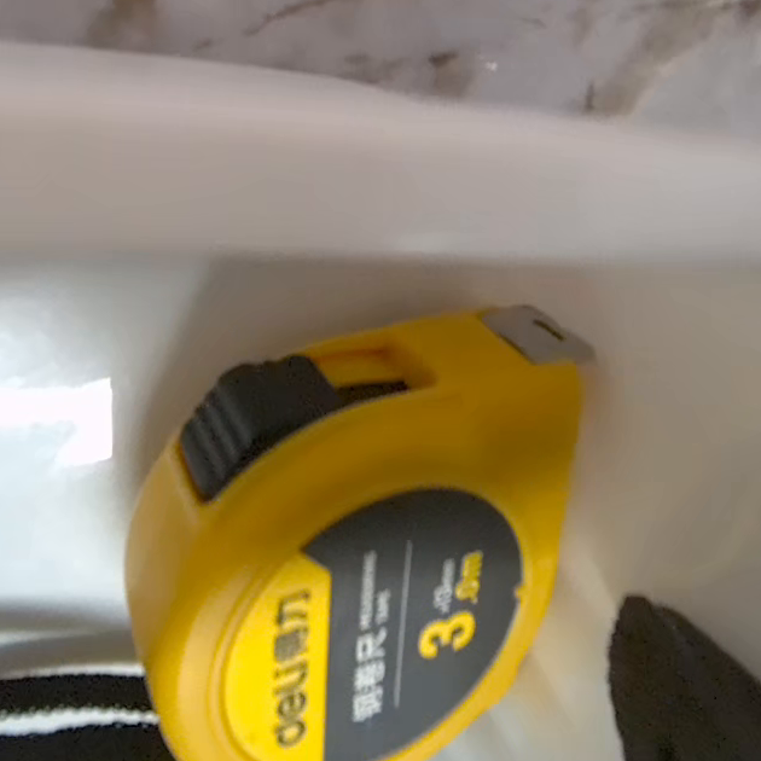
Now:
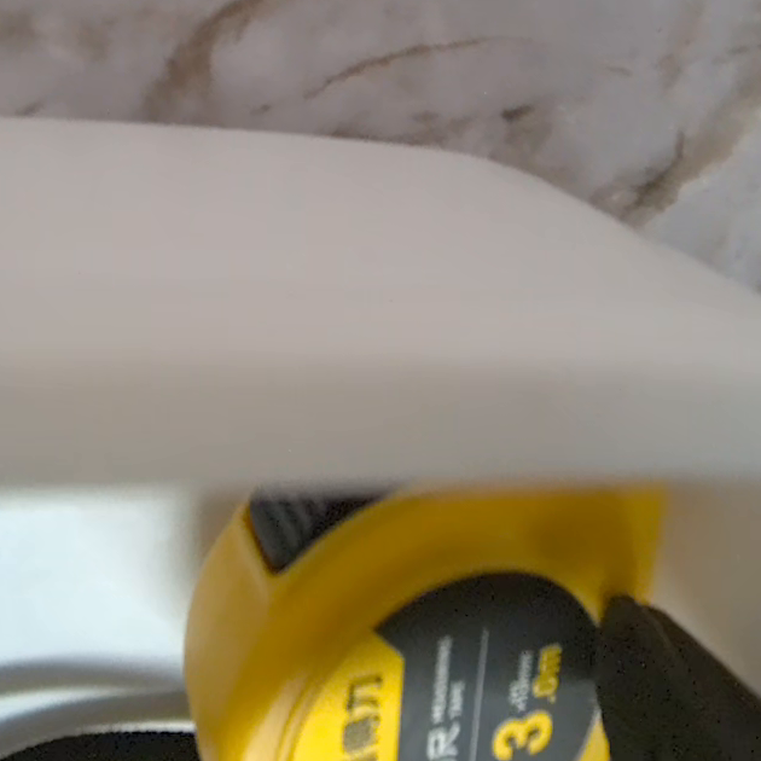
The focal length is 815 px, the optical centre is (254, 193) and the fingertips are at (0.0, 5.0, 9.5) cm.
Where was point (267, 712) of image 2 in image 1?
[201, 623]
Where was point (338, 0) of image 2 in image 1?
out of view
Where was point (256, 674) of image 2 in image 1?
[190, 593]
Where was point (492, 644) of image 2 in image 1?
[416, 555]
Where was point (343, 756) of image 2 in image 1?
[275, 665]
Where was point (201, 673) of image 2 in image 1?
[137, 596]
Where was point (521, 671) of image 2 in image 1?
[444, 577]
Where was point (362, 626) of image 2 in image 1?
[290, 546]
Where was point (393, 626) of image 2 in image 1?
[320, 544]
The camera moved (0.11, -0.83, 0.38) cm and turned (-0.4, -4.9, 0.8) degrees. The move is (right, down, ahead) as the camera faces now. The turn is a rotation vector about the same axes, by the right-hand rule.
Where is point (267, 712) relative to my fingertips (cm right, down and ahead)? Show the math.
In image 1: (201, 623)
Lens distortion: small
Corrected for the turn = (201, 623) rotated by (0.4, 4.9, -0.8) degrees = (277, 615)
Disparity in y = 615 - 712 = -97 px
Pixels from centre = 615 - 193 = 422 px
Depth = (focal length * move down - pixels from centre * move ahead) / disparity = (815 * (-0.83) - 422 * 0.38) / (-97) = (-676.45 - 160.36) / (-97) = -836.81 / (-97) = 8.6 cm
Right of the camera: about 0.1 cm
Down from the camera: about 5.1 cm
From the fingertips = (right, down, depth) - fingertips = (0.1, 5.1, 8.6) - (0.0, 5.0, 9.5) = (0.1, 0.1, -0.9) cm
Would the fingertips close on that exact spot? yes
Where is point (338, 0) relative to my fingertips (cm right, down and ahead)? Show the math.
In image 1: out of view, so can't triangulate
Depth by eye: about 8.9 cm
Right of the camera = (x - centre x) * depth / focal length = (338 - 254) * 8.9 / 815 = 0.9 cm
Down from the camera = (y - centre y) * depth / focal length = (0 - 193) * 8.9 / 815 = -2.1 cm
From the fingertips = (right, down, depth) - fingertips = (0.9, -2.1, 8.9) - (0.0, 5.0, 9.5) = (0.9, -7.1, -0.6) cm
Would the fingertips close on that exact spot? no
